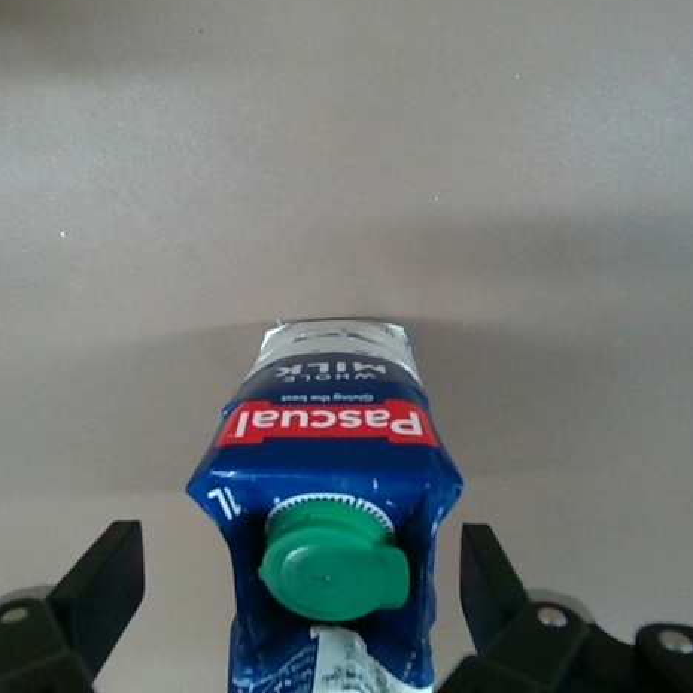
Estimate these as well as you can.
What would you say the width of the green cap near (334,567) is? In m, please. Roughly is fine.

~0.03 meters

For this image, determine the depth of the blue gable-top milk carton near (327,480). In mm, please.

~131 millimeters

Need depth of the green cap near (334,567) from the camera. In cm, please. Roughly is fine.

~13 centimeters

